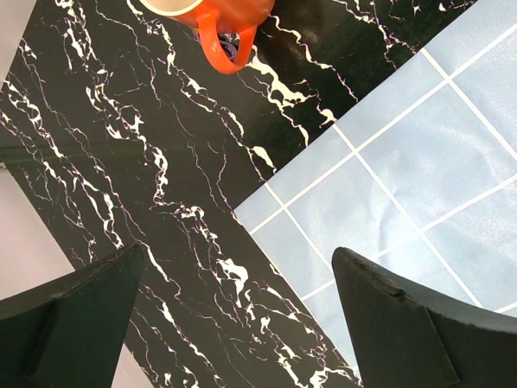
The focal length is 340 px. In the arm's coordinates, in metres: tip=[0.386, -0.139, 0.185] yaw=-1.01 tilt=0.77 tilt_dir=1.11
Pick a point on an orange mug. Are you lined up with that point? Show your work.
Orange mug: at (214, 16)
Where the gripper would land if lowered vertically: (326, 195)
Gap right in the image ≈ -0.063 m
Gap up in the image ≈ 0.128 m
Image right, in the arm's axes = (cos(yaw), sin(yaw)) = (cos(-1.01), sin(-1.01)) = (0.532, -0.847)
Image up, in the arm's axes = (-sin(yaw), cos(yaw)) = (0.847, 0.532)
Move = gap right * image right + gap up * image up = -0.063 * (0.532, -0.847) + 0.128 * (0.847, 0.532) = (0.075, 0.121) m
Goal = tip + move = (0.386, -0.139) + (0.075, 0.121) = (0.461, -0.018) m
Length of the move = sqrt(0.075^2 + 0.121^2) = 0.142 m
Lined up (within 0.02 m)? 0.142 >= 0.02, so no
